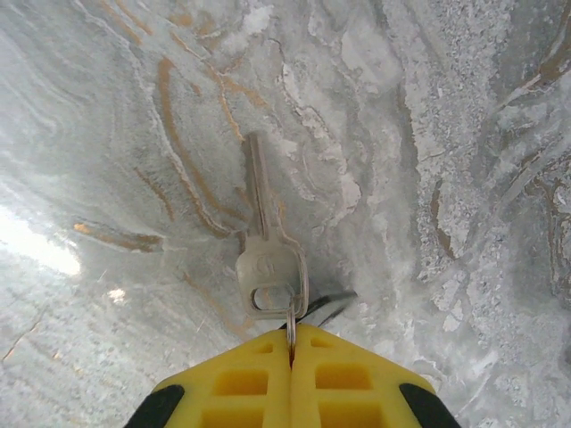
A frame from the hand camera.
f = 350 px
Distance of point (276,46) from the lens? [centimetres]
I'd estimate 9.7 centimetres.
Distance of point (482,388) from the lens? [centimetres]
I'd estimate 19.4 centimetres.
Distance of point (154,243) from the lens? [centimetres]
I'd estimate 10.3 centimetres.
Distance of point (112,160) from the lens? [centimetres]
I'd estimate 9.2 centimetres.
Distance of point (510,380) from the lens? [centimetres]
I'd estimate 20.2 centimetres.
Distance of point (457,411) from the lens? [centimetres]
I'd estimate 19.2 centimetres.
